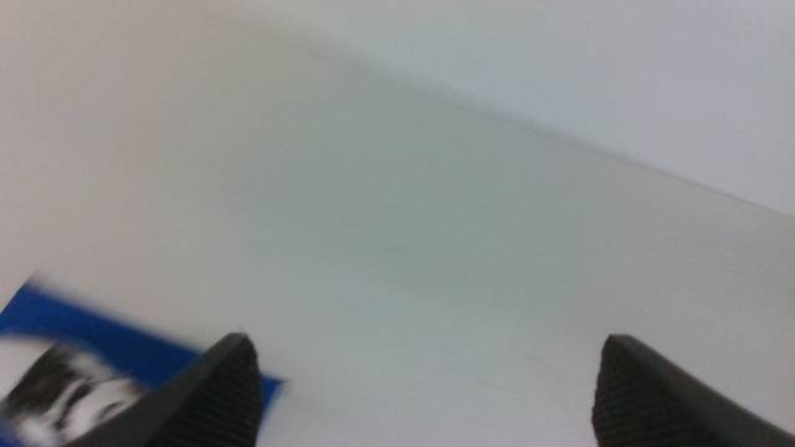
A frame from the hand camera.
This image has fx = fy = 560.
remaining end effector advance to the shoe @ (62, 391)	17.5 centimeters
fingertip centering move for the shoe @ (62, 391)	20.3 centimeters to the left, then 13.5 centimeters down
